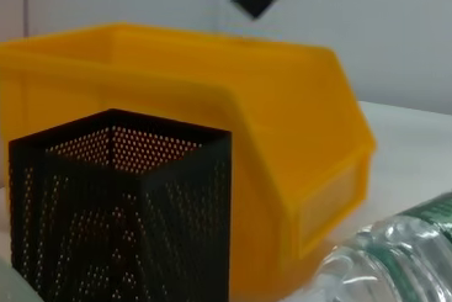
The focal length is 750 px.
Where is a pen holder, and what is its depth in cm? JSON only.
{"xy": [120, 194], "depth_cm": 28.6}
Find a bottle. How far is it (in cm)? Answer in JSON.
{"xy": [413, 274], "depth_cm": 34.8}
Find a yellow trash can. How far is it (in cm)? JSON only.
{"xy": [283, 97], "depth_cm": 50.2}
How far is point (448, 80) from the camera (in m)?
0.828
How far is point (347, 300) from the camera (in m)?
0.327
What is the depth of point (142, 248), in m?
0.287
